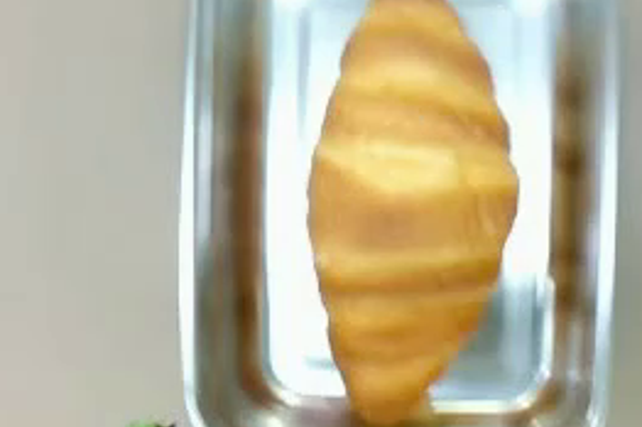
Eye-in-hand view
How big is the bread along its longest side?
5.1 inches end to end.
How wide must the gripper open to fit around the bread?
Around 2.5 inches, I'd say.
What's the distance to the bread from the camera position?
I'd estimate 10.3 inches.
